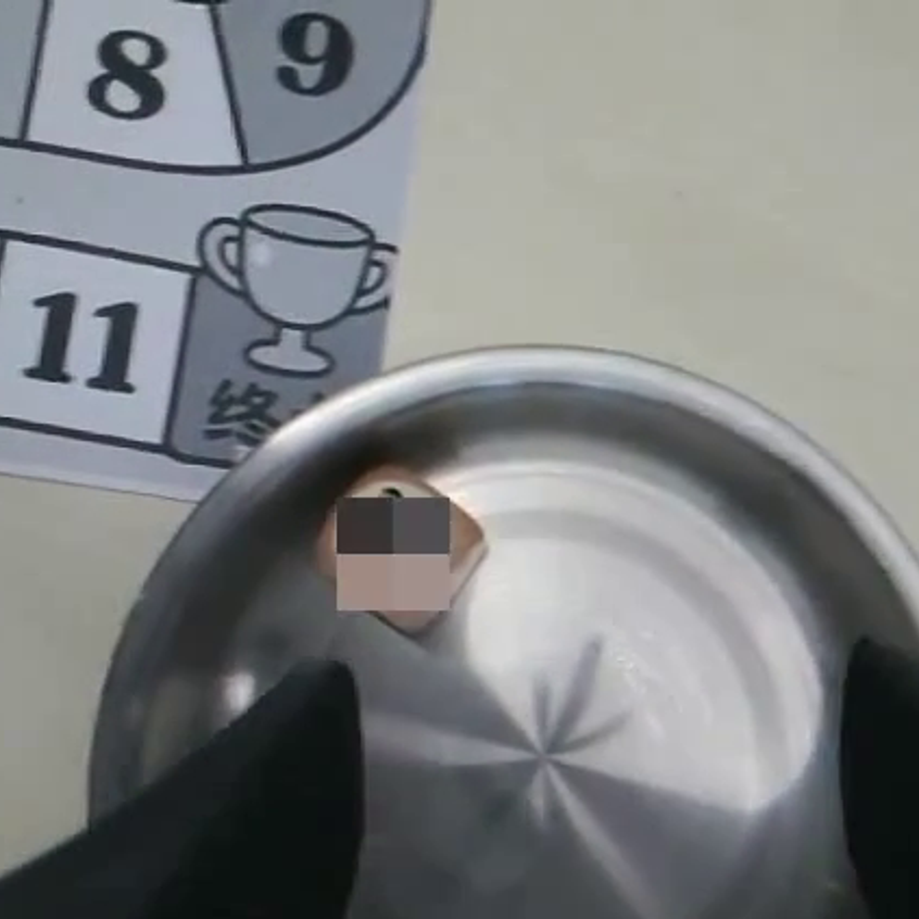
What's the grasp width for the die? About 3.2 centimeters across.
What's the range from the camera to the die? About 23.1 centimeters.
